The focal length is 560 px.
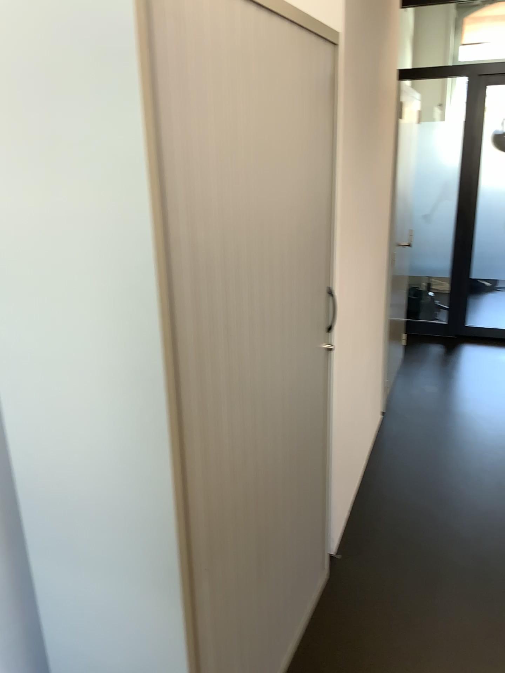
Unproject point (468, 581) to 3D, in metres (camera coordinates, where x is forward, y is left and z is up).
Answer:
(2.12, -0.82, -0.95)

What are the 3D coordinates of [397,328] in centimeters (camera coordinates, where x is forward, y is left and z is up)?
(447, -116, 0)

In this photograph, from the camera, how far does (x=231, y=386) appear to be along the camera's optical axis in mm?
1224

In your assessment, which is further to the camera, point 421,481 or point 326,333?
point 421,481

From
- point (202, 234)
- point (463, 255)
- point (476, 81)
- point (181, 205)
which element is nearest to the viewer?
point (181, 205)

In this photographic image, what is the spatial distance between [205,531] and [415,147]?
4.09 m

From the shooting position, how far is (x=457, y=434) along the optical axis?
3.22 meters

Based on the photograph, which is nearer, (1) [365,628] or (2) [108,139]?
(2) [108,139]

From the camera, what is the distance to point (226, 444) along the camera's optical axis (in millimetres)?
1233

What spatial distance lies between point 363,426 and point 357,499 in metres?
0.37

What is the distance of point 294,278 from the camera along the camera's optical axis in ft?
4.95

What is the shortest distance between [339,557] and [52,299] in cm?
174

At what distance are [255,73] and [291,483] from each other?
1.13 meters

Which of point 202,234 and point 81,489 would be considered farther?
point 81,489

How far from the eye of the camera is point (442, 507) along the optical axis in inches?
101

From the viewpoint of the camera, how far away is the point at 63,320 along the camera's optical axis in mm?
1005

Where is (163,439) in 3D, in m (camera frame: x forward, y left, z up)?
(1.01, 0.16, -0.20)

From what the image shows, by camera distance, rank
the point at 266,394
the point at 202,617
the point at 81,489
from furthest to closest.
the point at 266,394, the point at 202,617, the point at 81,489

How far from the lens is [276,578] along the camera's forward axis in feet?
5.41

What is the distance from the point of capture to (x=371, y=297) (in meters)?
2.76

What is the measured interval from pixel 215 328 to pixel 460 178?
3.93 m

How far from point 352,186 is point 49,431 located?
4.87 ft

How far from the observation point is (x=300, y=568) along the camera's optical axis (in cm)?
186
